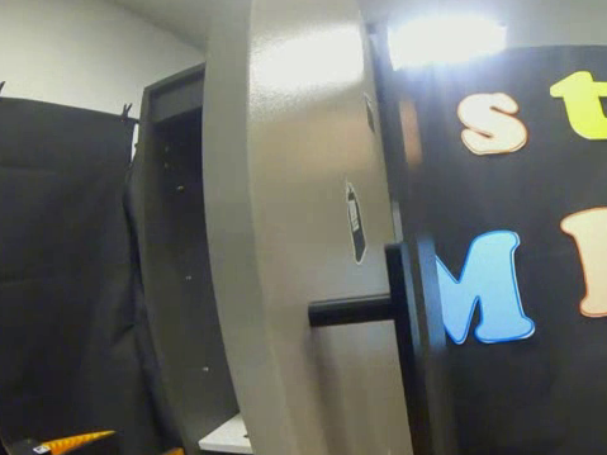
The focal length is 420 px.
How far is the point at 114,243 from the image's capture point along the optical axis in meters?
0.757

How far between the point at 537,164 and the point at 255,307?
3.391ft

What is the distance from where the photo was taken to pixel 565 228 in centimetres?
83.5

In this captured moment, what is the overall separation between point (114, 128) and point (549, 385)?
1.213 meters

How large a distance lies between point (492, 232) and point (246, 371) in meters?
0.936

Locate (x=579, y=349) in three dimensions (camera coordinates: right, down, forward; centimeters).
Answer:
(63.0, 30.2, 73.5)

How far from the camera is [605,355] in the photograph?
70.1cm

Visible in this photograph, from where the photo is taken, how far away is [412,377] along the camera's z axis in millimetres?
109

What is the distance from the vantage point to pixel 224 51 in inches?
4.76

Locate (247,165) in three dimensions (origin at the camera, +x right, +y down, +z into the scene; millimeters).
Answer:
(-16, -20, 111)

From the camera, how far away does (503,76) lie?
1.034 metres

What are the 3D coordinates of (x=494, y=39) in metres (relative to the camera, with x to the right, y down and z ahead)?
(0.570, -0.756, 1.133)

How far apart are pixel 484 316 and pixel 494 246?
19.6 cm

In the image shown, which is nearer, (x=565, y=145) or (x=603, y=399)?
(x=603, y=399)

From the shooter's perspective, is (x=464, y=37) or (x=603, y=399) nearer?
(x=603, y=399)

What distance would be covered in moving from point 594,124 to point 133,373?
129.0 cm

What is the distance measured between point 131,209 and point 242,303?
2.489 feet

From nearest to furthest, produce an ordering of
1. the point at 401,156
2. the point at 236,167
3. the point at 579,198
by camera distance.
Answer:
the point at 236,167 < the point at 401,156 < the point at 579,198

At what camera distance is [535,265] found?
2.764 feet

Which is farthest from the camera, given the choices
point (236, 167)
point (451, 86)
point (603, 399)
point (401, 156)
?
point (451, 86)

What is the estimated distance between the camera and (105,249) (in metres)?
0.753

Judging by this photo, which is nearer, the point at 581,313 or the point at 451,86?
the point at 581,313

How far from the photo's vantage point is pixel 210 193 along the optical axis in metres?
0.115
